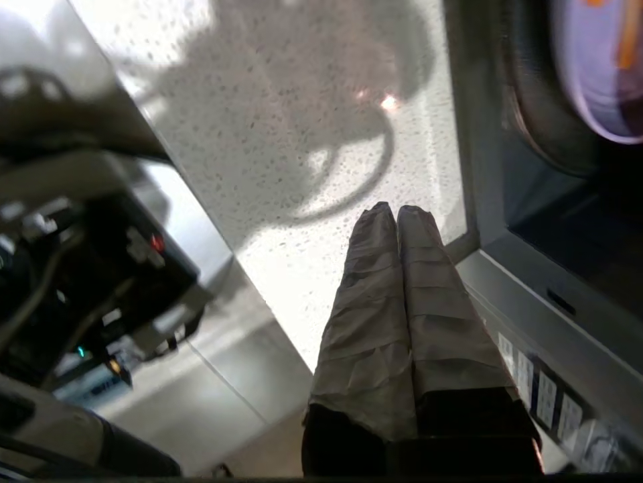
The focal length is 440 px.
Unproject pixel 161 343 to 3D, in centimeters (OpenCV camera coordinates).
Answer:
(-39.0, 25.1, 109.8)

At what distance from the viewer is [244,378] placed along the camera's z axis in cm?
164.8

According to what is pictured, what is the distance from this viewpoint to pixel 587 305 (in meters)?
0.253

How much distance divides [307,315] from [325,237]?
7.0 centimetres

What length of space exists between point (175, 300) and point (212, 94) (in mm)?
901

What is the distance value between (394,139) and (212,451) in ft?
6.035

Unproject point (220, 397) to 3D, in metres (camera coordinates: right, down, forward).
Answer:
(-0.377, 0.581, 1.654)

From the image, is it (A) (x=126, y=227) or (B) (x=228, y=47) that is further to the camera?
(A) (x=126, y=227)

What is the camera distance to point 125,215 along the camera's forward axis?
0.902m

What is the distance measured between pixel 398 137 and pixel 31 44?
89.1cm

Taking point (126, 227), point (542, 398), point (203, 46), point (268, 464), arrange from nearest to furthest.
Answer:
1. point (203, 46)
2. point (542, 398)
3. point (126, 227)
4. point (268, 464)

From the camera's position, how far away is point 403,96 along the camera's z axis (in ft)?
0.898

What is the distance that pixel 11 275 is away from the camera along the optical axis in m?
0.913

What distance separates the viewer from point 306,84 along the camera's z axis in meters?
0.247

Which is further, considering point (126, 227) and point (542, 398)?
point (126, 227)

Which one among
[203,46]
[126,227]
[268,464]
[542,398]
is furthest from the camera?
[268,464]

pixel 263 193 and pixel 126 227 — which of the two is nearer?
pixel 263 193

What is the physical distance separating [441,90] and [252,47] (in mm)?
125

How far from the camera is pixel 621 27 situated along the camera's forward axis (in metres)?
0.220

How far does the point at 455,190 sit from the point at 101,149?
0.702m

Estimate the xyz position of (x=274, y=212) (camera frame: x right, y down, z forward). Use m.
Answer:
(-0.029, -0.018, 0.281)

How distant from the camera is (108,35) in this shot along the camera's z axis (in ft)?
0.656

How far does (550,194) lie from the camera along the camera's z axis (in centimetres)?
29.0
